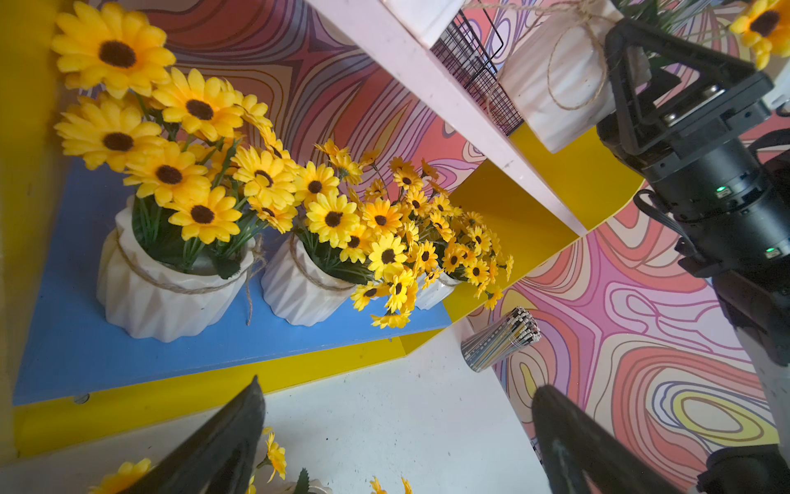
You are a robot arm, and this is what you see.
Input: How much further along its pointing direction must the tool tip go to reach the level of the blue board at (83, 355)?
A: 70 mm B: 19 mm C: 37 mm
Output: A
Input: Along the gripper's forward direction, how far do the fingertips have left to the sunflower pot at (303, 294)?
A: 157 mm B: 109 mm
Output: A
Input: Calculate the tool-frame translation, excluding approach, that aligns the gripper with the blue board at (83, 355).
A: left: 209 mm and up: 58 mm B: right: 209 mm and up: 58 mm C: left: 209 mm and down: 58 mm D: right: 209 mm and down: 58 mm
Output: C
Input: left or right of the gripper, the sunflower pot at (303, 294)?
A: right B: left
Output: B
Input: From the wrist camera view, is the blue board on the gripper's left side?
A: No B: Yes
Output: B
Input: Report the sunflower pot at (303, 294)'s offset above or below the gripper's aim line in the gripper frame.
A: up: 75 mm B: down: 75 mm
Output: B
